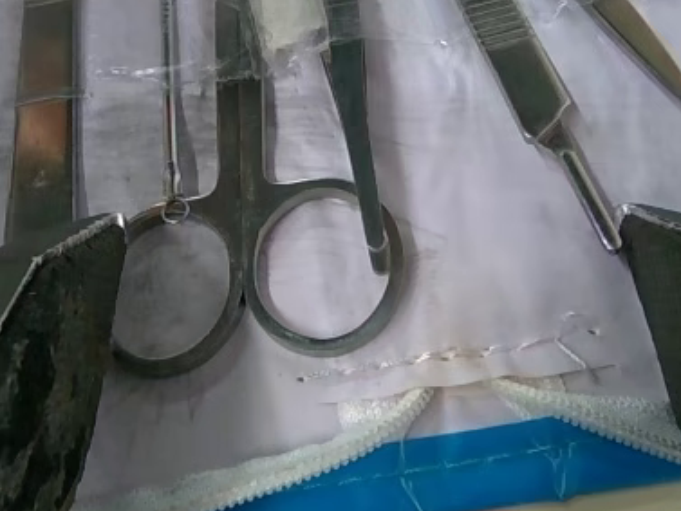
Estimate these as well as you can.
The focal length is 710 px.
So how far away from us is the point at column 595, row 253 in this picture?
9.5 centimeters
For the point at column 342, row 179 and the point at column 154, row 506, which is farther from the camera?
the point at column 342, row 179
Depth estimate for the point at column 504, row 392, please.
8.6 centimeters
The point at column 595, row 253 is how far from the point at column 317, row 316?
3.8 centimeters
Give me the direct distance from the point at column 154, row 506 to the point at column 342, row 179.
5.0 centimeters
